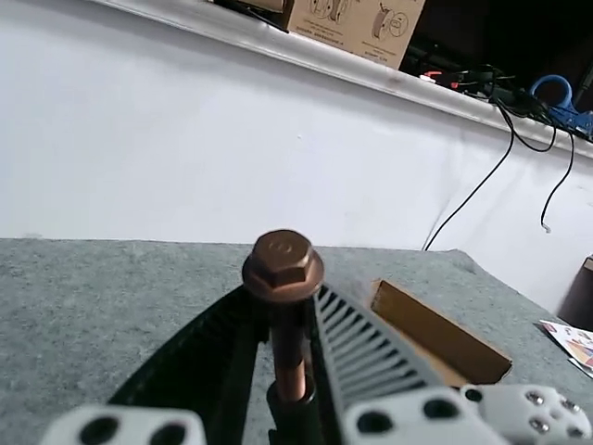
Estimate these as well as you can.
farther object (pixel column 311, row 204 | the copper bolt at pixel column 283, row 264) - Pixel column 311, row 204
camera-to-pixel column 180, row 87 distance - 440 mm
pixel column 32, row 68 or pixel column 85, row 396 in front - Pixel column 85, row 396
